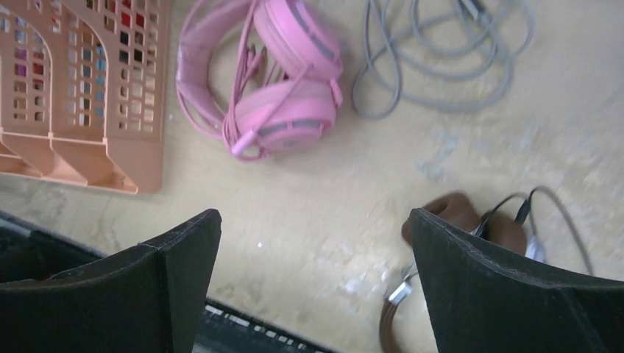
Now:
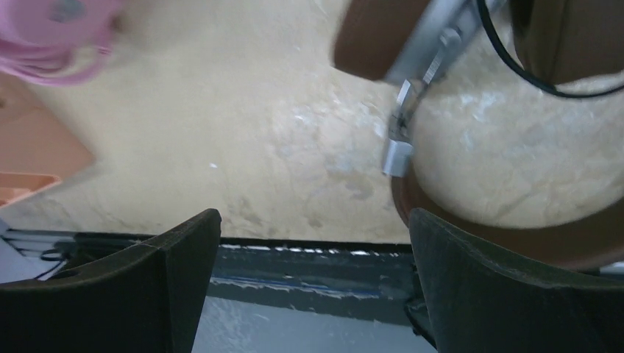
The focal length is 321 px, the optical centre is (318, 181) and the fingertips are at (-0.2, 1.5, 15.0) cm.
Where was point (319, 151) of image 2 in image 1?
[342, 271]
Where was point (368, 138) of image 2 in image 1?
[375, 277]
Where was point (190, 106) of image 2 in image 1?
[279, 205]
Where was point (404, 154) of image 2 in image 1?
[405, 293]
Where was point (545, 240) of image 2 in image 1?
out of view
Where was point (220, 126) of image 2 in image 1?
[288, 226]
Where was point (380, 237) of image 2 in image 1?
[342, 347]
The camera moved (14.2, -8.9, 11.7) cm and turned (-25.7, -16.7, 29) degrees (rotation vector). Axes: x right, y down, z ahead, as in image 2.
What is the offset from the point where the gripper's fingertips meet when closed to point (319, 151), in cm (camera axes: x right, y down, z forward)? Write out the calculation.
Same point in image 1: (342, 271)
Lens distortion: small
With the camera's turn undone = (342, 271) rotated by (25.7, 16.7, -29) degrees = (445, 81)
Parallax in x = 445 - 319 = 126 px
Pixels from centre = 445 - 318 = 127 px
Depth = (focal length * move right - pixels from centre * move ahead) / parallax = (321 * 14.2 - 127 * 11.7) / 126 = (4558.2 - 1485.9) / 126 = 3072.3 / 126 = 24.4 cm
Right of the camera = (x - centre x) * depth / focal length = (319 - 318) * 24.4 / 321 = 0.1 cm
Down from the camera = (y - centre y) * depth / focal length = (151 - 181) * 24.4 / 321 = -2.3 cm
Offset = (right, down, depth) - fingertips = (0.1, -2.3, 24.4) - (-0.2, 1.5, 15.0) = (0.3, -3.8, 9.4) cm
Between the fingers? no
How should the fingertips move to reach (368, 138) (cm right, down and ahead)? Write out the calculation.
Same point in image 1: (375, 277)
Lens distortion: small
With the camera's turn undone = (375, 277) rotated by (25.7, 16.7, -29) degrees = (483, 68)
Parallax in x = 483 - 368 = 115 px
Pixels from centre = 483 - 318 = 165 px
Depth = (focal length * move right - pixels from centre * move ahead) / parallax = (321 * 14.2 - 165 * 11.7) / 115 = (4558.2 - 1930.5) / 115 = 2627.7 / 115 = 22.8 cm
Right of the camera = (x - centre x) * depth / focal length = (368 - 318) * 22.8 / 321 = 3.6 cm
Down from the camera = (y - centre y) * depth / focal length = (138 - 181) * 22.8 / 321 = -3.1 cm
Offset = (right, down, depth) - fingertips = (3.6, -3.1, 22.8) - (-0.2, 1.5, 15.0) = (3.8, -4.6, 7.8) cm
Between the fingers? no
